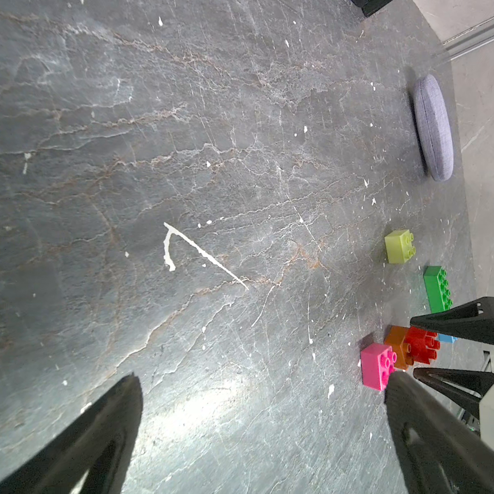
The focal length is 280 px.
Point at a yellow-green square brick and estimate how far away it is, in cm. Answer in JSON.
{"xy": [401, 251], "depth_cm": 32.9}
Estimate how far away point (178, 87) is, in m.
0.16
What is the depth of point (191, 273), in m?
0.16
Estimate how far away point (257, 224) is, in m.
0.20
